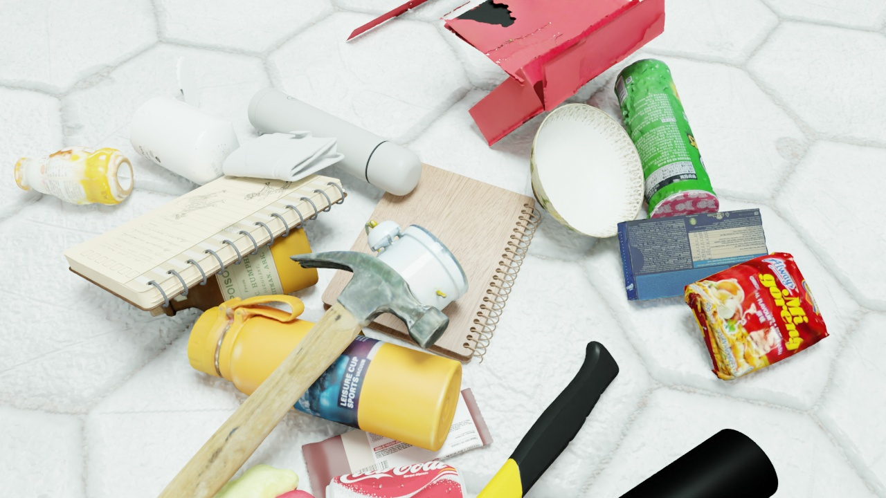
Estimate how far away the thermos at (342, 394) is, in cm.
55.0
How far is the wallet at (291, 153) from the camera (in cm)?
67.1
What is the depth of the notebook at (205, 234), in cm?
61.0
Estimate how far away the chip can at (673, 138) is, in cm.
74.0
